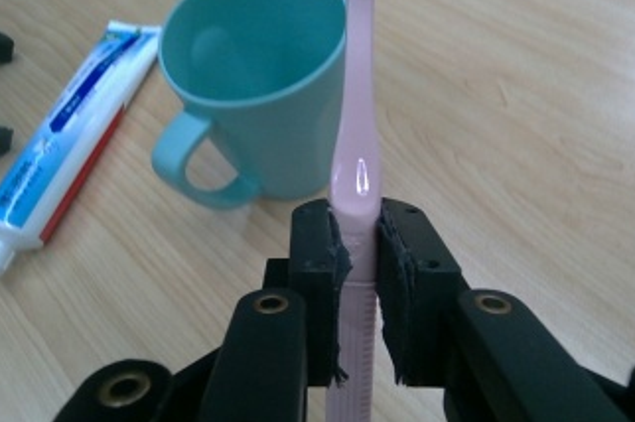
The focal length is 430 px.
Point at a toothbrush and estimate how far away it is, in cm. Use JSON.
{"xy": [348, 194], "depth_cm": 9.3}
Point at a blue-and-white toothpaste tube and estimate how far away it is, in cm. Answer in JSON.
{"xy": [20, 215], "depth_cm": 24.6}
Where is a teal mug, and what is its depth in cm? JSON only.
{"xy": [251, 36], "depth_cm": 23.2}
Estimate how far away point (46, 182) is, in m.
0.258
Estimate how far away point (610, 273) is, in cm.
21.8
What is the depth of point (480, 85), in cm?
27.7
